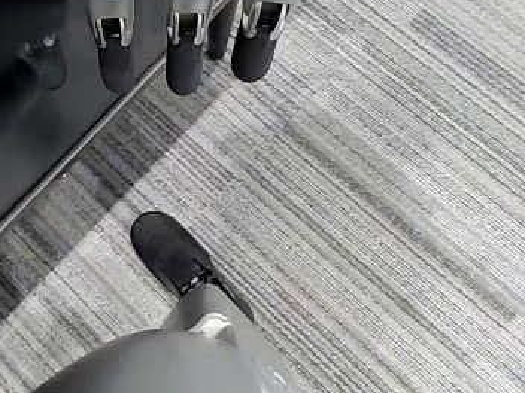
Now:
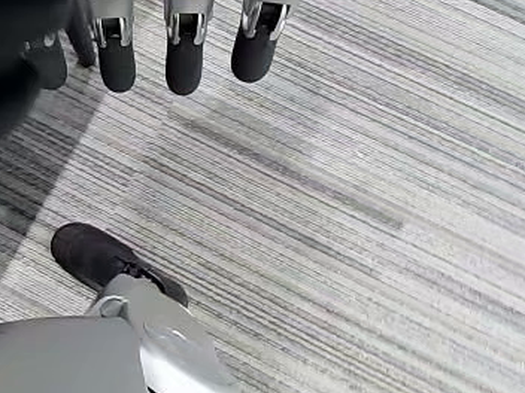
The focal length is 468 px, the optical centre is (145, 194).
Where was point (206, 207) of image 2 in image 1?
[299, 235]
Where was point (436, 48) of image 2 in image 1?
out of view
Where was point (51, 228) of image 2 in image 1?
[136, 211]
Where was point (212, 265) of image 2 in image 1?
[288, 297]
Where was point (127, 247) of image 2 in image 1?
[205, 252]
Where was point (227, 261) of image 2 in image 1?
[306, 297]
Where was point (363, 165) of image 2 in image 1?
[487, 239]
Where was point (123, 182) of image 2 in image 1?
[218, 185]
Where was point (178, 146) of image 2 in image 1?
[286, 164]
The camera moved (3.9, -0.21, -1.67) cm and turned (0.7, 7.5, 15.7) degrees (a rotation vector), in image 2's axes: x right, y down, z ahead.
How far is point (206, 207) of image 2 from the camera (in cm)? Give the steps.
In image 1: (299, 235)
Lens distortion: small
Corrected for the turn = (299, 235) rotated by (-0.7, -7.5, -15.7) degrees = (240, 206)
Shift in x = 240 - 206 = 34 px
Pixels from centre = 240 - 145 = 95 px
Depth = (focal length × move right - pixels from centre × move ahead) / shift = (468 × 3.9 - 95 × (-1.67)) / 34 = (1825.2 - (-158.65)) / 34 = 1983.85 / 34 = 58.3 cm
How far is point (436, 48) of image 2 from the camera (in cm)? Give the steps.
In image 1: out of view, so can't triangulate
Depth ≈ 61.3 cm
